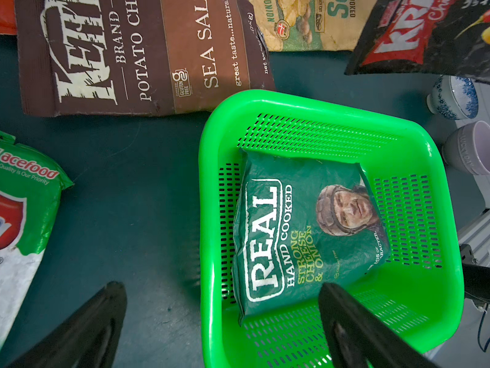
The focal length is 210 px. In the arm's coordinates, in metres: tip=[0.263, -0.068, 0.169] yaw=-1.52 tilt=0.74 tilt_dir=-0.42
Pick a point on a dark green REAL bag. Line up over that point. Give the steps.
Dark green REAL bag: pixel (308, 223)
Where the gripper would land: (171, 249)
Error right in the picture ≈ 0.178 m
Error up in the picture ≈ 0.026 m
Picture right, in the arm's axes = (cos(yaw), sin(yaw)) = (cos(-1.52), sin(-1.52)) = (0.051, -0.999)
Picture up, in the arm's axes = (-sin(yaw), cos(yaw)) = (0.999, 0.051)
Move = error right · picture right + error up · picture up = 0.178 · (0.051, -0.999) + 0.026 · (0.999, 0.051) = (0.035, -0.176) m
Goal = tip + move = (0.263, -0.068) + (0.035, -0.176) = (0.298, -0.244) m
Distance to move = √(0.035² + (-0.176)²) = 0.179 m
Already lined up (within 0.02 m)? 0.179 ≥ 0.02, so no
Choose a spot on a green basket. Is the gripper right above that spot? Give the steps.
Green basket: pixel (206, 191)
Where the gripper would land: (171, 249)
Error right in the picture ≈ 0.013 m
Error up in the picture ≈ 0.052 m
Picture right, in the arm's axes = (cos(yaw), sin(yaw)) = (cos(-1.52), sin(-1.52)) = (0.051, -0.999)
Picture up, in the arm's axes = (-sin(yaw), cos(yaw)) = (0.999, 0.051)
Move = error right · picture right + error up · picture up = 0.013 · (0.051, -0.999) + 0.052 · (0.999, 0.051) = (0.053, -0.010) m
Goal = tip + move = (0.263, -0.068) + (0.053, -0.010) = (0.316, -0.078) m
Distance to move = √(0.053² + (-0.010)²) = 0.054 m
Lined up (within 0.02 m)? 0.054 ≥ 0.02, so no
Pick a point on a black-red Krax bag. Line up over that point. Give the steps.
Black-red Krax bag: pixel (428, 35)
Where the gripper would land: (171, 249)
Error right in the picture ≈ 0.261 m
Error up in the picture ≈ 0.225 m
Picture right, in the arm's axes = (cos(yaw), sin(yaw)) = (cos(-1.52), sin(-1.52)) = (0.051, -0.999)
Picture up, in the arm's axes = (-sin(yaw), cos(yaw)) = (0.999, 0.051)
Move = error right · picture right + error up · picture up = 0.261 · (0.051, -0.999) + 0.225 · (0.999, 0.051) = (0.238, -0.249) m
Goal = tip + move = (0.263, -0.068) + (0.238, -0.249) = (0.501, -0.317) m
Distance to move = √(0.238² + (-0.249)²) = 0.344 m
Already lined up (within 0.02 m)? 0.344 ≥ 0.02, so no
